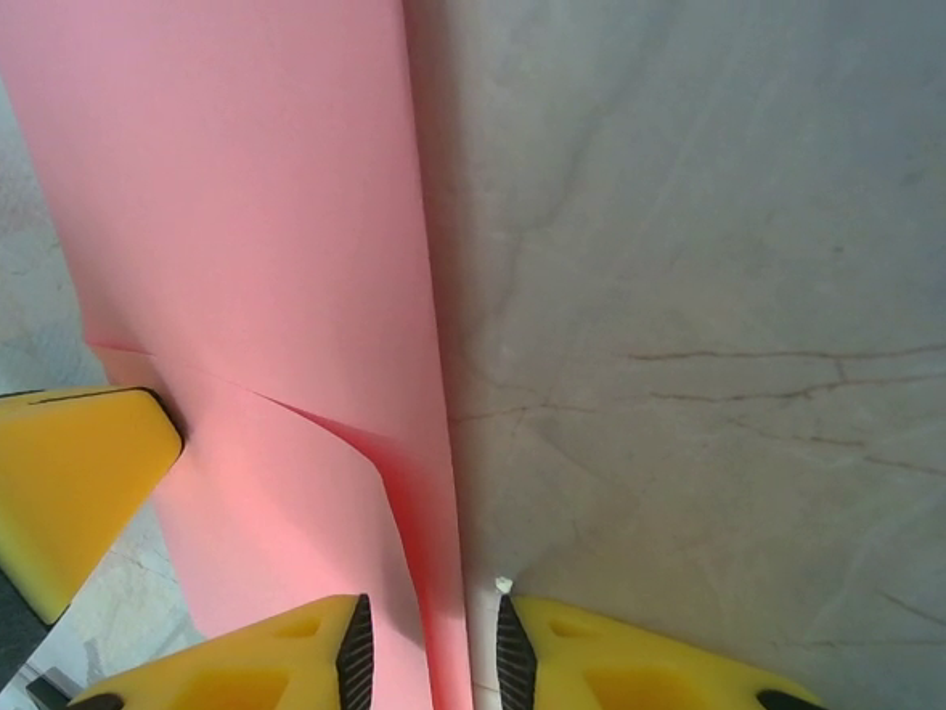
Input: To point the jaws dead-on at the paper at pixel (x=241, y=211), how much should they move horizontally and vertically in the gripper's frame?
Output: left 1.1 inches; up 2.2 inches
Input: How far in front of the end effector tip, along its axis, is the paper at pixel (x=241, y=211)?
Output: 0.9 inches
